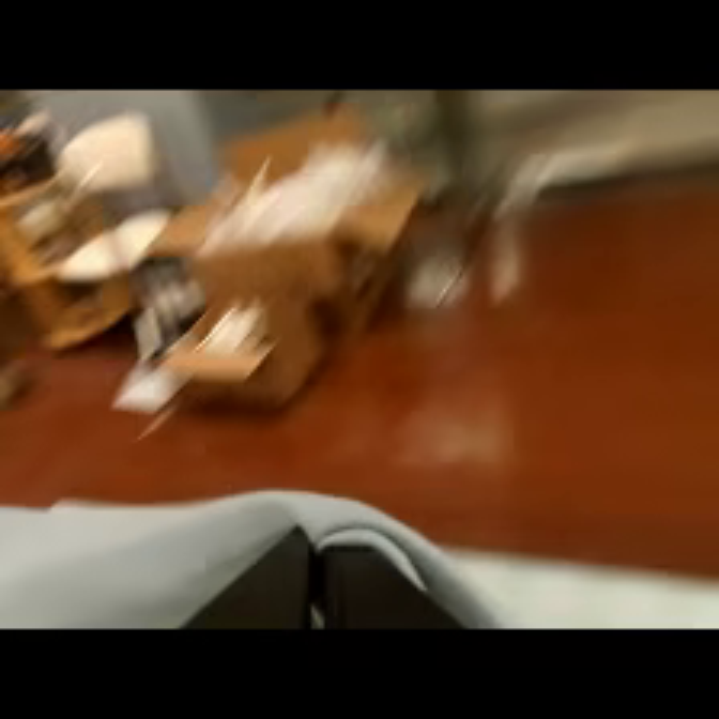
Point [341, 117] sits 42 inches from the camera.
